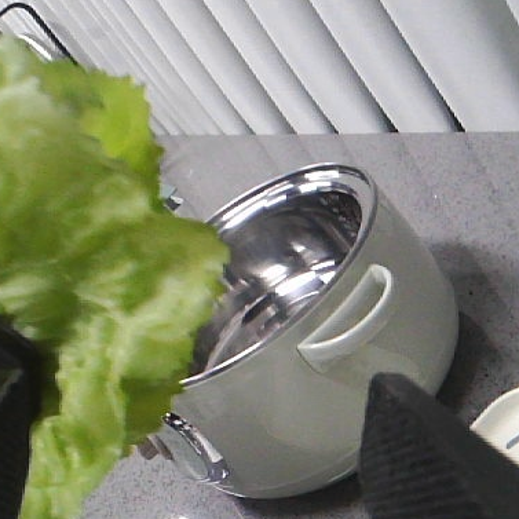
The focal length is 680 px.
1. Left/right offset of the pot with respect to the end effector in inches? Roughly is fine. Don't use digits.
three inches right
2. If I'm looking through this camera, how far away is the pot in inches? Roughly is fine. Don't use digits.
sixteen inches
